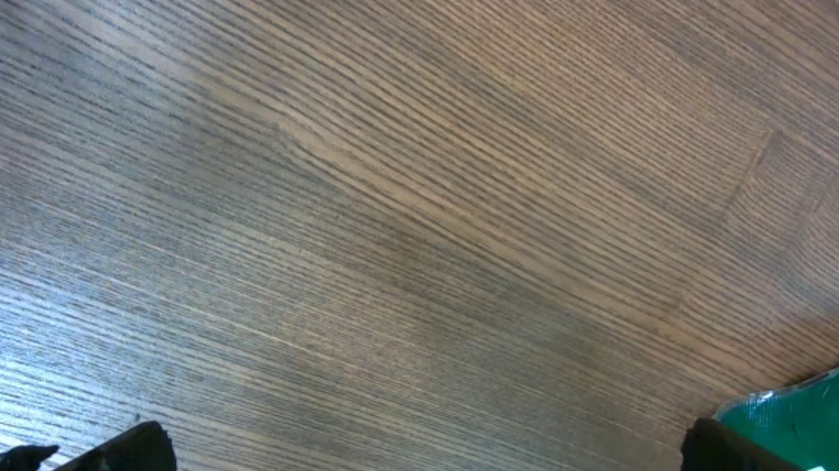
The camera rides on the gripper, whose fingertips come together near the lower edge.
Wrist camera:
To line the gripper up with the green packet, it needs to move 17.6 centimeters to the right.
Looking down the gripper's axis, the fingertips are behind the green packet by 9.3 centimeters.
